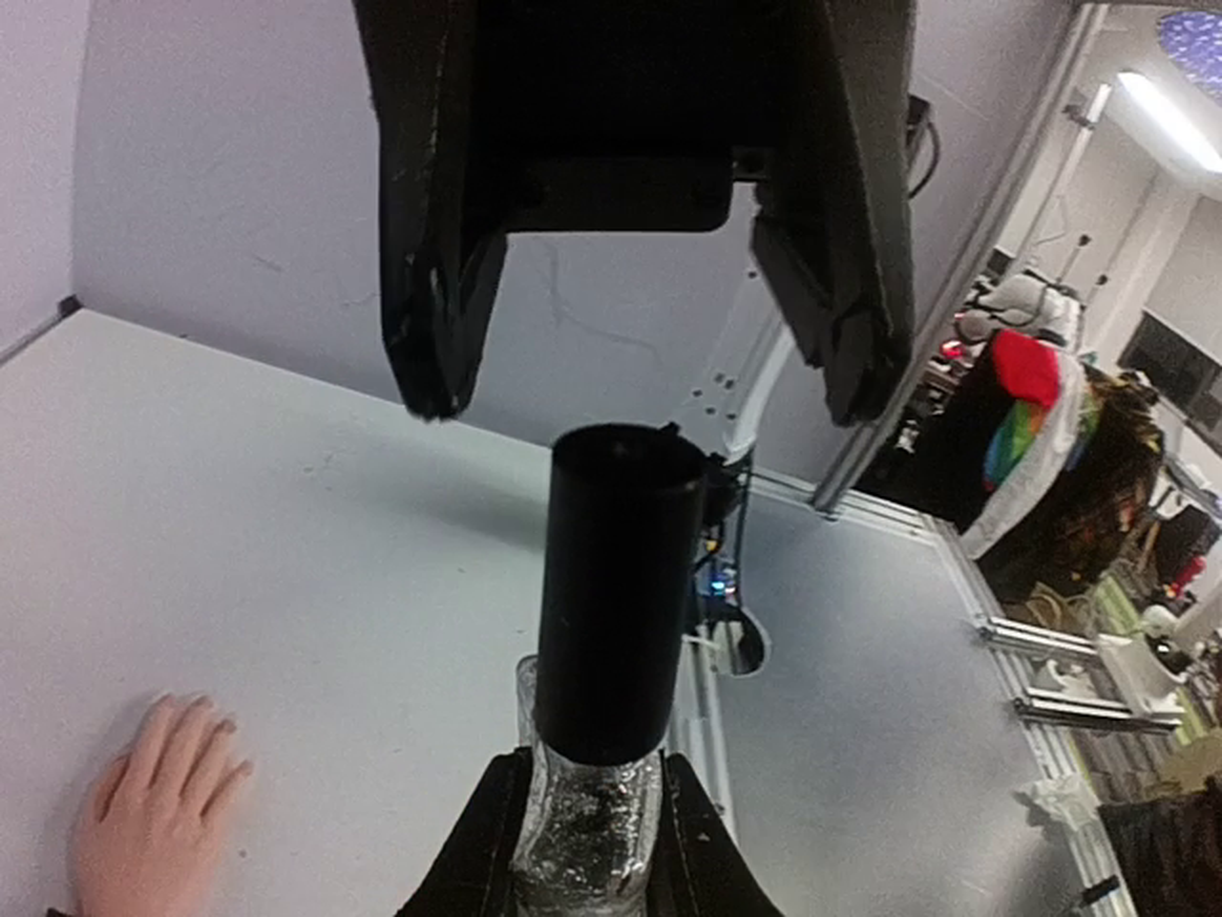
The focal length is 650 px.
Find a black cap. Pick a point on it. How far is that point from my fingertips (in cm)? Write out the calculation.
Where the fingertips would meet: pixel (596, 776), depth ≈ 9.4 cm
Black cap: pixel (625, 507), depth ≈ 5.6 cm
Ahead = object depth - fingertip depth = 5.6 - 9.4 = -3.8 cm
Right of the fingertips ≈ 0.2 cm
Down from the fingertips ≈ -4.7 cm
Total distance = sqrt(ahead^2 + right^2 + down^2) = sqrt((-3.8)^2 + 0.2^2 + (-4.7)^2) = 6.0 cm
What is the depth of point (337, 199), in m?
0.629
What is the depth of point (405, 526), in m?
0.572
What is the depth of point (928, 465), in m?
1.494
